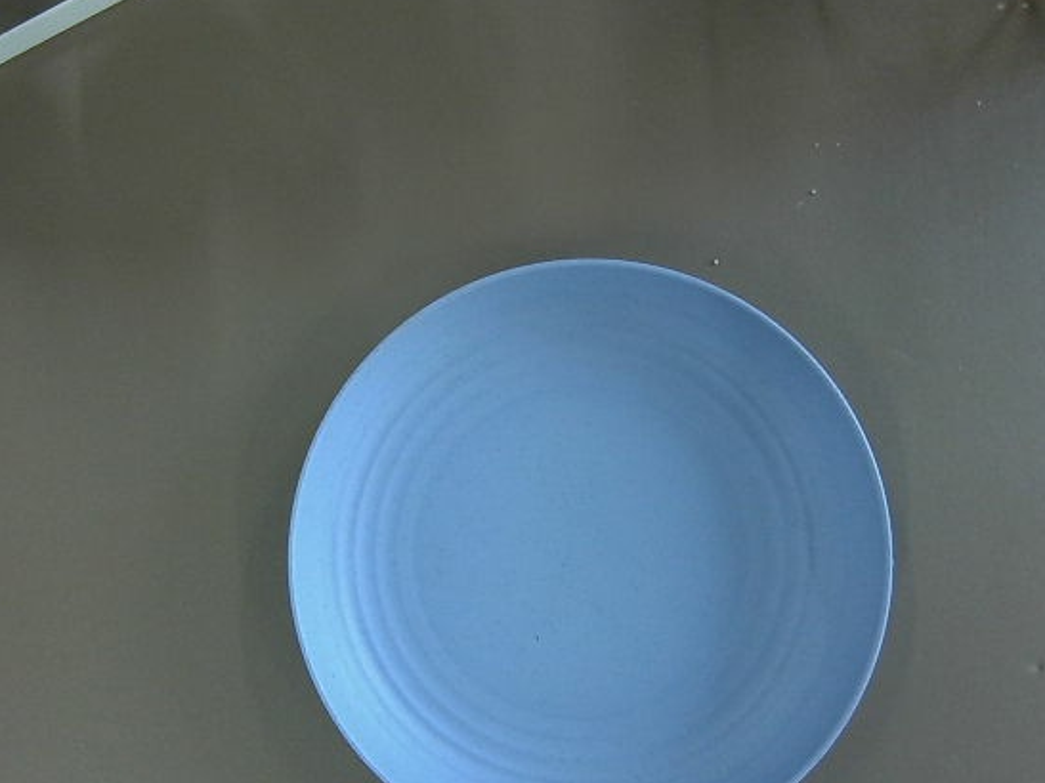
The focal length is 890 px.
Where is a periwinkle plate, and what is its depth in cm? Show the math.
Pixel: (587, 566)
Edges: (289, 562), (893, 562)
Size in pixels = 893 - 289 = 604 px
True size ≈ 22.9 cm
Distance = focal length × true size / size in pixels = 890 × 22.9 / 604 = 33.7 cm
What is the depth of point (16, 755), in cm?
36.2
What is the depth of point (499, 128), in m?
0.36
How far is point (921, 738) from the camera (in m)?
0.36
